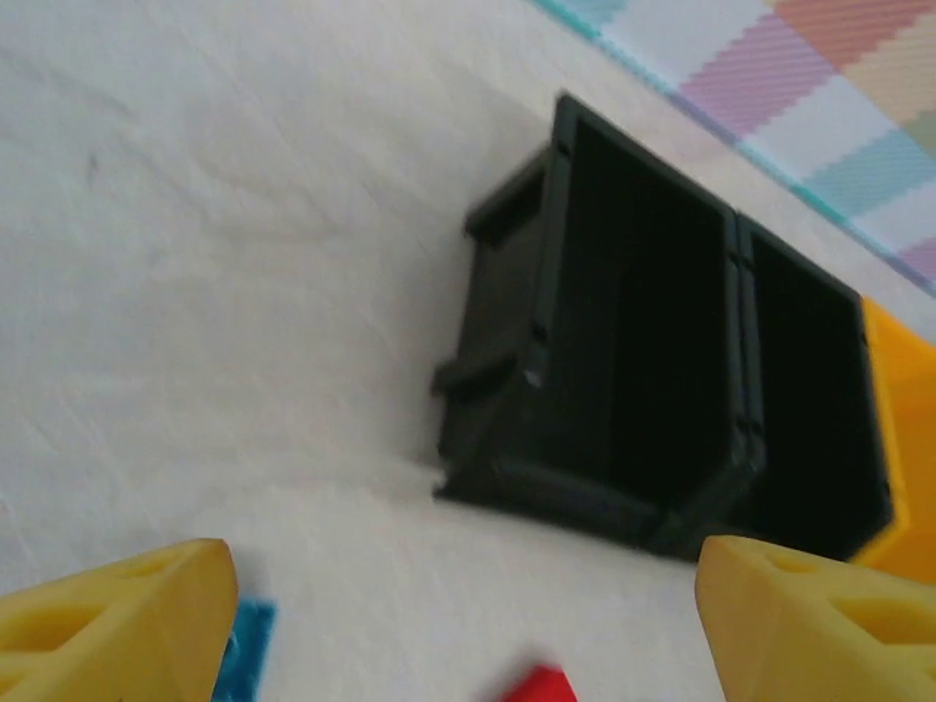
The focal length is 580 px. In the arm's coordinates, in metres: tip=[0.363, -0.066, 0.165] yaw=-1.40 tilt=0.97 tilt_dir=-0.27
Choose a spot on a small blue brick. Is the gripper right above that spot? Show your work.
Small blue brick: pixel (249, 651)
Going straight down, the gripper lands at: (251, 581)
Gap right in the picture ~ -0.003 m
Gap up in the picture ~ -0.021 m
Picture right, in the arm's axes = (cos(yaw), sin(yaw)) = (cos(-1.40), sin(-1.40)) = (0.170, -0.985)
Picture up, in the arm's axes = (-sin(yaw), cos(yaw)) = (0.985, 0.170)
Move = gap right * picture right + gap up * picture up = -0.003 * (0.170, -0.985) + (-0.021) * (0.985, 0.170) = (-0.021, -0.001) m
New position = tip + move = (0.363, -0.066) + (-0.021, -0.001) = (0.342, -0.067) m
Length of the move = sqrt((-0.021)**2 + (-0.001)**2) = 0.021 m
Lined up (within 0.02 m)? 0.021 >= 0.02, so no
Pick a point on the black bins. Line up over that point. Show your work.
Black bins: pixel (644, 395)
Going straight down, the gripper lands at: (251, 581)
Gap right in the picture ~ 0.180 m
Gap up in the picture ~ 0.090 m
Picture right, in the arm's axes = (cos(yaw), sin(yaw)) = (cos(-1.40), sin(-1.40)) = (0.170, -0.985)
Picture up, in the arm's axes = (-sin(yaw), cos(yaw)) = (0.985, 0.170)
Move = gap right * picture right + gap up * picture up = 0.180 * (0.170, -0.985) + 0.090 * (0.985, 0.170) = (0.119, -0.162) m
New position = tip + move = (0.363, -0.066) + (0.119, -0.162) = (0.482, -0.228) m
Length of the move = sqrt(0.119**2 + (-0.162)**2) = 0.201 m
Lined up before moving (within 0.02 m)? 0.201 >= 0.02, so no
